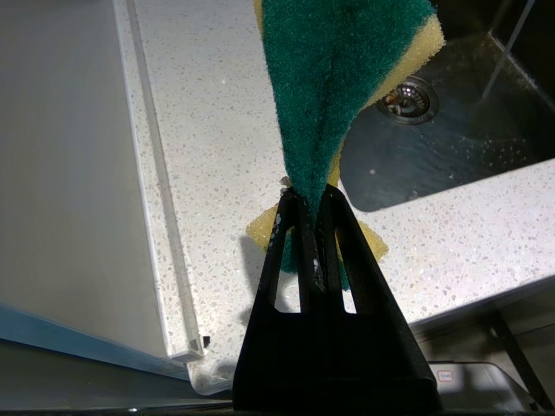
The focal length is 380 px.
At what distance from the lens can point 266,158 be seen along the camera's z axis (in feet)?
1.20

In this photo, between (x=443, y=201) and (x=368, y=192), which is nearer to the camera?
(x=443, y=201)

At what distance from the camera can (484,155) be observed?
0.57 meters

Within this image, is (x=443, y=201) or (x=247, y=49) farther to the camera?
(x=247, y=49)

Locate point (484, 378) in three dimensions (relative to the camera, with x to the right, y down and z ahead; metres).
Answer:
(0.441, 0.364, 0.786)

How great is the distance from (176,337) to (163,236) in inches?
3.23

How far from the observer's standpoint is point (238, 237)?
0.32 metres

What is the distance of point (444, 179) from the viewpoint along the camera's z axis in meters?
0.55

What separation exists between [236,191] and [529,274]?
0.25 metres

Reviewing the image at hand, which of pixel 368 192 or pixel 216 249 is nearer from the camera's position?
pixel 216 249

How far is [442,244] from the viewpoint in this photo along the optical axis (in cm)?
29.7

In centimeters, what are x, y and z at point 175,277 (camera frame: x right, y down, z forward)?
(-7.7, 5.3, 28.4)

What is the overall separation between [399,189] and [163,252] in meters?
0.36

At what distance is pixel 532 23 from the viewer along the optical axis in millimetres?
618

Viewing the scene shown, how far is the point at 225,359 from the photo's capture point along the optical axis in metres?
0.28

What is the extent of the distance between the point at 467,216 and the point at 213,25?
36.2 centimetres

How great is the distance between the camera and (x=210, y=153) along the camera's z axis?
1.207ft

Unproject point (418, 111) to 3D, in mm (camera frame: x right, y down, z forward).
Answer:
(229, -156, 611)

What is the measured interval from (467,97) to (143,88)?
0.52 meters

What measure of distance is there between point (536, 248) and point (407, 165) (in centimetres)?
28.0

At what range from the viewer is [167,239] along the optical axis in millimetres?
301
